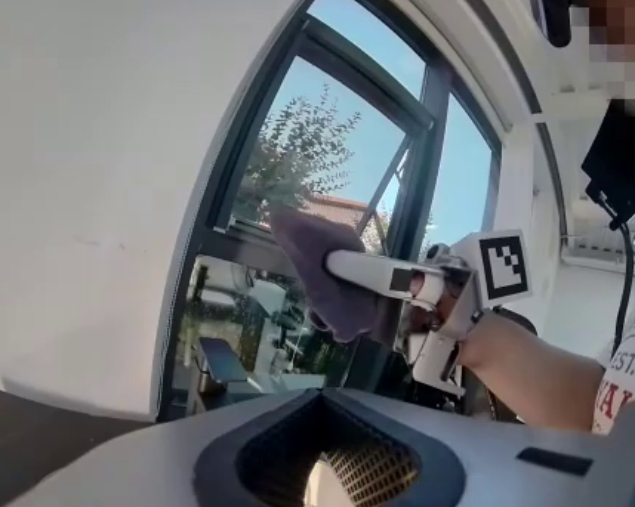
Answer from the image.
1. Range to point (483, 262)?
Roughly 159 millimetres
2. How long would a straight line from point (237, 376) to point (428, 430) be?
Roughly 226 millimetres
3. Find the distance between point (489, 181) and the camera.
Roughly 1537 millimetres
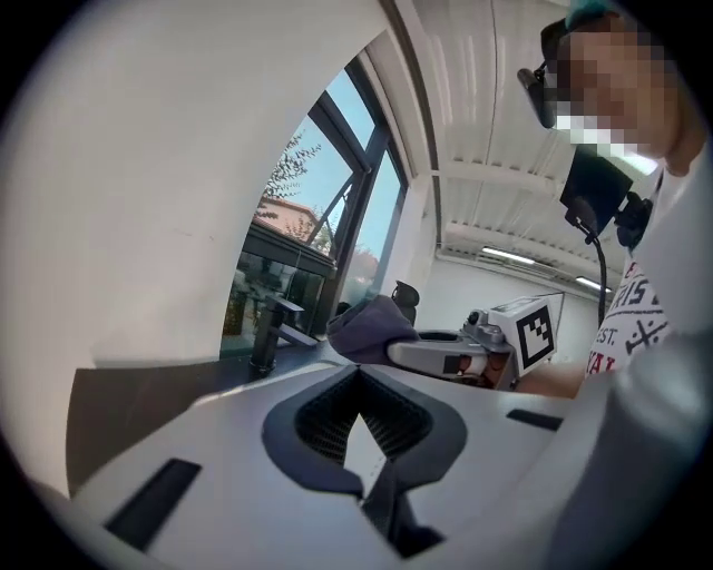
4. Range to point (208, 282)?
Roughly 327 millimetres
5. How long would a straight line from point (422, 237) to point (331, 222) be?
Roughly 2171 millimetres
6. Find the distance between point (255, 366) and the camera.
Roughly 411 millimetres
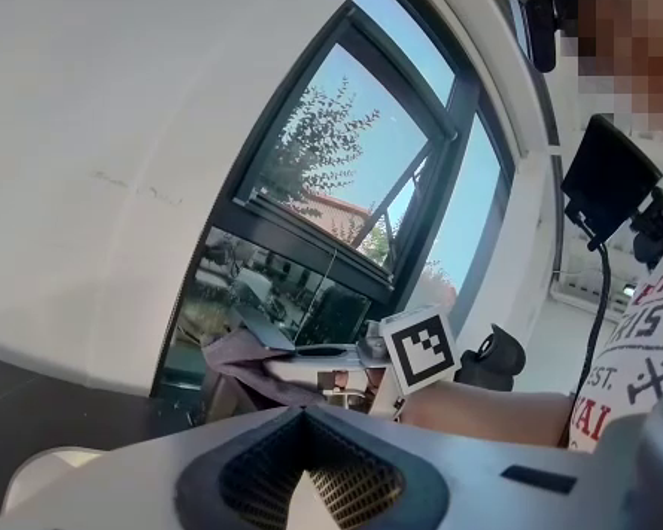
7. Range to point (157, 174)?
Roughly 225 millimetres
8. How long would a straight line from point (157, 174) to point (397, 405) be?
Roughly 367 millimetres
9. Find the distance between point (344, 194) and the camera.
Roughly 833 millimetres
